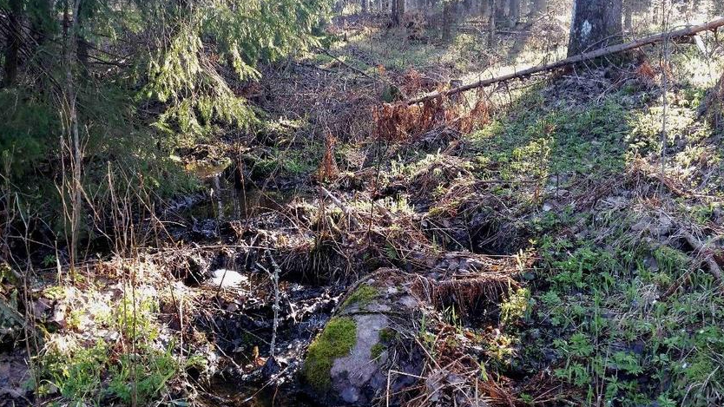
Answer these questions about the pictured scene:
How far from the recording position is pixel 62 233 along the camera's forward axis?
5.73 m

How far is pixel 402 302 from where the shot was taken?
174 inches

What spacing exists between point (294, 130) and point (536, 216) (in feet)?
19.7

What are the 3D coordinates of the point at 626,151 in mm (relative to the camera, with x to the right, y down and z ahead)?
(3108, -616, 6581)

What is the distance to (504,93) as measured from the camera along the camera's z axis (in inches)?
397

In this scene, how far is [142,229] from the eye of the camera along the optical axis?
6.38 metres

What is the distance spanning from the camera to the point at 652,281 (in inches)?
173

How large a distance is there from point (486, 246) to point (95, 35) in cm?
488

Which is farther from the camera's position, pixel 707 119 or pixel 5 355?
pixel 707 119

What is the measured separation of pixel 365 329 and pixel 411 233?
6.18 ft

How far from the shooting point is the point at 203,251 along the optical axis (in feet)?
19.6

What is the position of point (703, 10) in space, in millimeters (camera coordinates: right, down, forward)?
(6020, -3403, 9838)

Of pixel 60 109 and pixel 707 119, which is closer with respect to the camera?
pixel 60 109

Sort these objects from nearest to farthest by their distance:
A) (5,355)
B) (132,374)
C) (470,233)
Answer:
(132,374), (5,355), (470,233)

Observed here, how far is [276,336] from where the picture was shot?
190 inches

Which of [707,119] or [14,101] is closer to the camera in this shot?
[14,101]

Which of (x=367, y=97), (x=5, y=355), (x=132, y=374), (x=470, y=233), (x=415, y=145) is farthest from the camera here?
(x=367, y=97)

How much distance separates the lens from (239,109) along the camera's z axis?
7555mm

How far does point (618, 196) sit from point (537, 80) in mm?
4758

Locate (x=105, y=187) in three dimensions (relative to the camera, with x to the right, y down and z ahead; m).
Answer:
(-2.82, -0.17, 5.97)

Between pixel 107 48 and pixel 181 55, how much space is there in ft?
5.87

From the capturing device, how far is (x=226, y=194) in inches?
332

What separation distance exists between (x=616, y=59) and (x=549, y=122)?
202 centimetres
